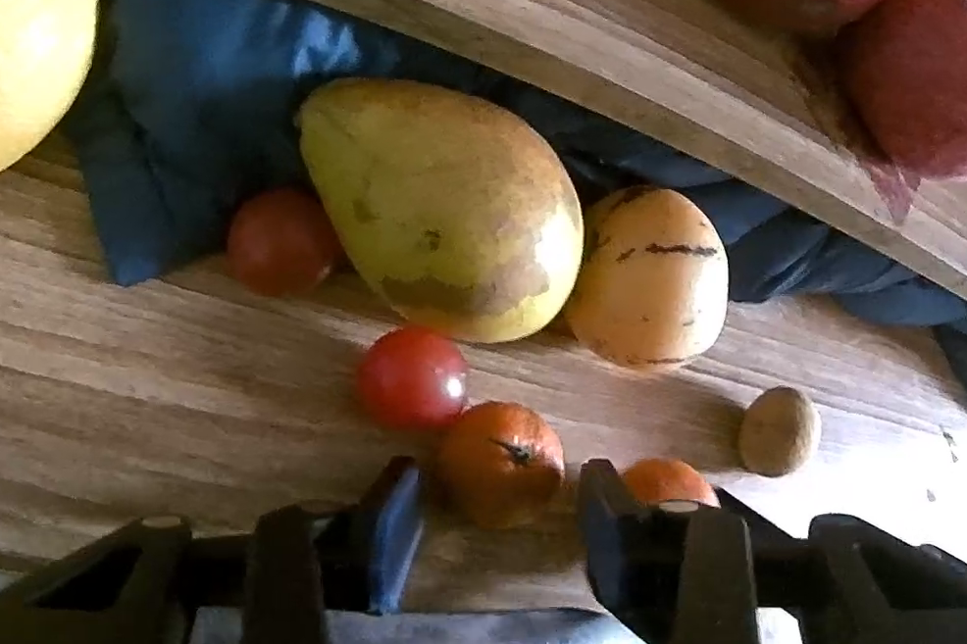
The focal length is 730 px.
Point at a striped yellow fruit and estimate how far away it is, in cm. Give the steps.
Position in the image: (647, 276)
Edges: (632, 367), (672, 191)
Apparent size = sqrt((672 - 632)^2 + (367 - 191)^2) = 180 px
Real size ≈ 4.6 cm
Distance = focal length * real size / apparent size = 730 * 4.6 / 180 = 18.7 cm
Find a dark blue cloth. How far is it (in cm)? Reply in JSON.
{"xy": [200, 91], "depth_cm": 13.9}
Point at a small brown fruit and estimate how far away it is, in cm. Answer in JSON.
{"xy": [779, 430], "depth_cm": 21.0}
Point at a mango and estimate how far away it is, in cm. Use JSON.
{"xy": [440, 210], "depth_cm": 14.5}
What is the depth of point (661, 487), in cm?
16.0
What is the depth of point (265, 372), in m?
0.163
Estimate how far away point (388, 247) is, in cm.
14.8
